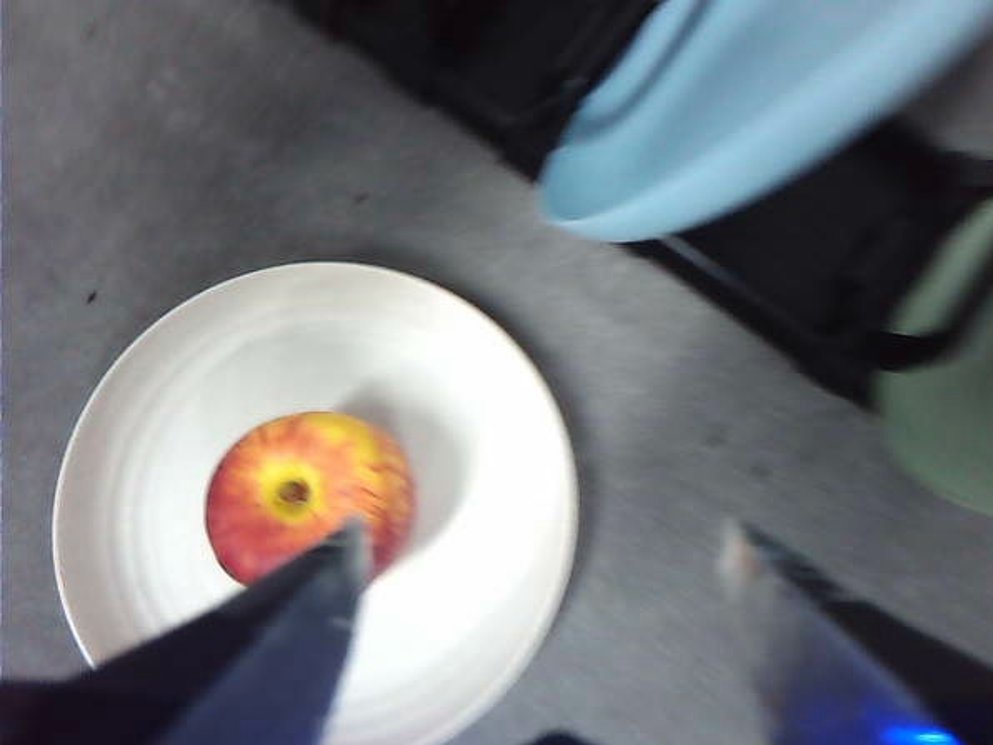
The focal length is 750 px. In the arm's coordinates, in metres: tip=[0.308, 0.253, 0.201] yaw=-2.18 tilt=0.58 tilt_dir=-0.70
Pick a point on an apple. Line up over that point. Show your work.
Apple: at (309, 470)
Where the gripper would land: (515, 548)
Gap right in the picture ≈ -0.071 m
Gap up in the picture ≈ 0.023 m
Picture right, in the arm's axes = (cos(yaw), sin(yaw)) = (cos(-2.18), sin(-2.18)) = (-0.572, -0.820)
Picture up, in the arm's axes = (-sin(yaw), cos(yaw)) = (0.820, -0.572)
Move = gap right × picture right + gap up × picture up = -0.071 × (-0.572, -0.820) + 0.023 × (0.820, -0.572) = (0.059, 0.045) m
Goal = tip + move = (0.308, 0.253) + (0.059, 0.045) = (0.367, 0.298) m
Length of the move = √(0.059² + 0.045²) = 0.074 m
Lined up already (within 0.02 m)? 0.074 ≥ 0.02, so no
